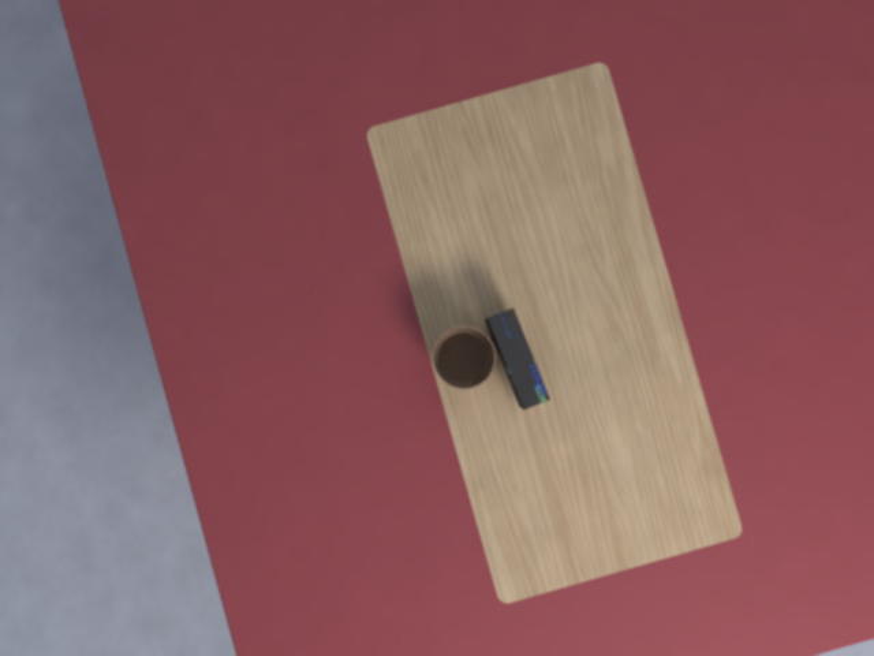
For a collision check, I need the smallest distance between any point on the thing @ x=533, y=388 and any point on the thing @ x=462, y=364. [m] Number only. 0.006
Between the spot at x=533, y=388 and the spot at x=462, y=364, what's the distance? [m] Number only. 0.106
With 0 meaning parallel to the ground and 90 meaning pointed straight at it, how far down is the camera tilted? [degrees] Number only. 89
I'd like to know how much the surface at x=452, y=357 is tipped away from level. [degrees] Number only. 0
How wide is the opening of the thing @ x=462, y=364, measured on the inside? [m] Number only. 0.069
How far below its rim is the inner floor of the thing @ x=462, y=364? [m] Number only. 0.067
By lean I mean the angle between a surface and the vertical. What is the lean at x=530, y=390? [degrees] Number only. 90
